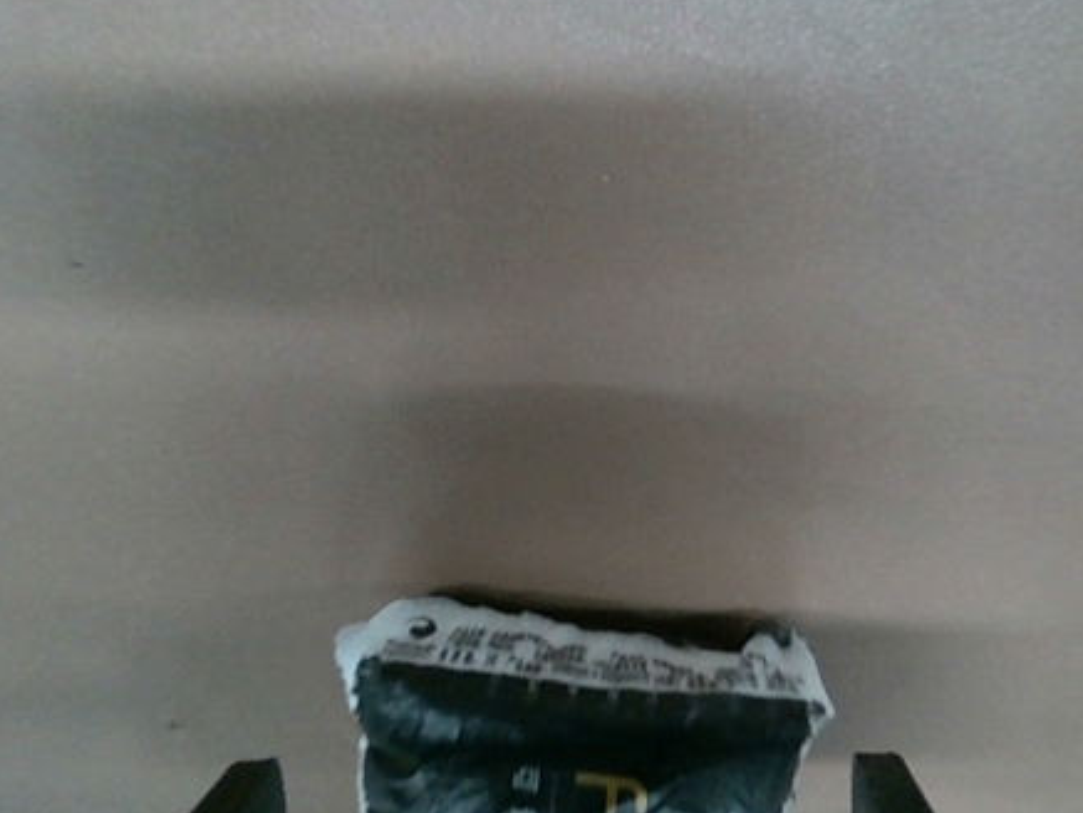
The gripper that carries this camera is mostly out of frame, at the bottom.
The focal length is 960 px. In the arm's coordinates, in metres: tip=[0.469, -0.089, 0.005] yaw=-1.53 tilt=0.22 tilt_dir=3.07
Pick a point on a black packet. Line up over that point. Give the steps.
Black packet: at (578, 769)
Where the gripper would land: (570, 774)
Gap right in the image ≈ 0.004 m
Gap up in the image ≈ 0.014 m
Image right, in the arm's axes = (cos(yaw), sin(yaw)) = (cos(-1.53), sin(-1.53)) = (0.041, -0.999)
Image up, in the arm's axes = (-sin(yaw), cos(yaw)) = (0.999, 0.041)
Move = gap right × image right + gap up × image up = 0.004 × (0.041, -0.999) + 0.014 × (0.999, 0.041) = (0.014, -0.003) m
Goal = tip + move = (0.469, -0.089) + (0.014, -0.003) = (0.483, -0.092) m
Length of the move = √(0.014² + (-0.003)²) = 0.014 m
Lined up to begin with (within 0.02 m)? 0.014 < 0.02, so yes
